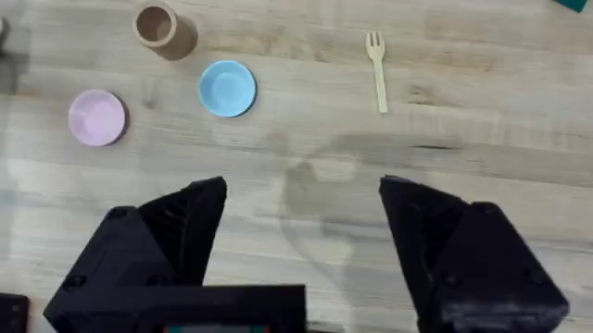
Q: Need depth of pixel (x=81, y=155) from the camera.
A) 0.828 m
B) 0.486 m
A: B) 0.486 m
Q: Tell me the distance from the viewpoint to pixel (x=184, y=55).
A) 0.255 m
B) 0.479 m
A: B) 0.479 m
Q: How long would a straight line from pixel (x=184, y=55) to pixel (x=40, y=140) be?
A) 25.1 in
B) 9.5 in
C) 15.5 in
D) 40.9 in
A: B) 9.5 in
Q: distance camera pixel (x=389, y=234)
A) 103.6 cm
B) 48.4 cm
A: B) 48.4 cm
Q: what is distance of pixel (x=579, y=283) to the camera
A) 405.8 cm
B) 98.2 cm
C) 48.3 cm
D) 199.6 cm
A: C) 48.3 cm
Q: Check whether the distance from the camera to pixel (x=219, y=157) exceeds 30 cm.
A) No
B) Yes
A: B) Yes
